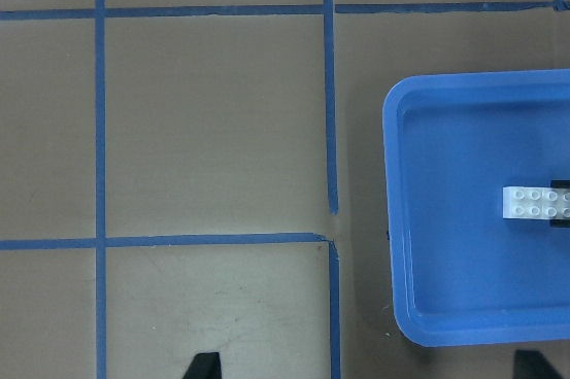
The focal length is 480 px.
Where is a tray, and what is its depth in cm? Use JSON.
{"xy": [479, 278], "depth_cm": 49.5}
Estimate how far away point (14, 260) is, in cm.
49.2
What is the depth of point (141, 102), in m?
0.500
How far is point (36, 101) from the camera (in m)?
0.499
